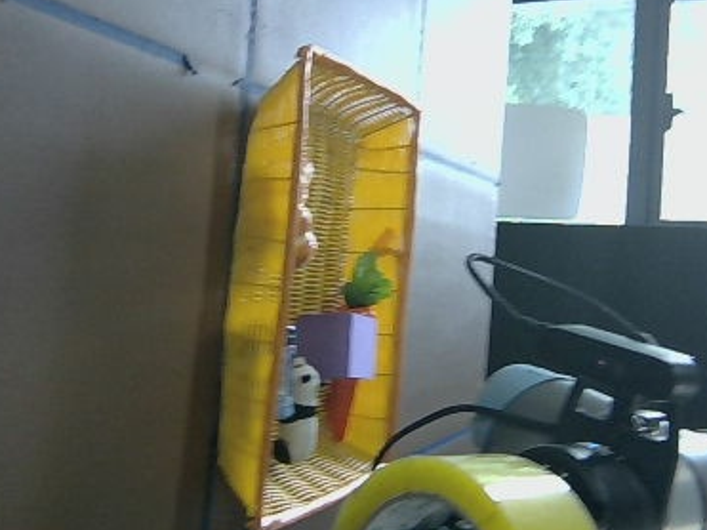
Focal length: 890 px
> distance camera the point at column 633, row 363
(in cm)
47.9 cm
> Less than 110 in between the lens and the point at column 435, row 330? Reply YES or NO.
YES
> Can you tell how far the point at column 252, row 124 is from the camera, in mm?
778 mm
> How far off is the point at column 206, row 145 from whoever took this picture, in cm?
72.0 cm
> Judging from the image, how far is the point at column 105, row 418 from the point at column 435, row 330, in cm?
67.0 cm
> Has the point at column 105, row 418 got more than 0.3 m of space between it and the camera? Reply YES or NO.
YES
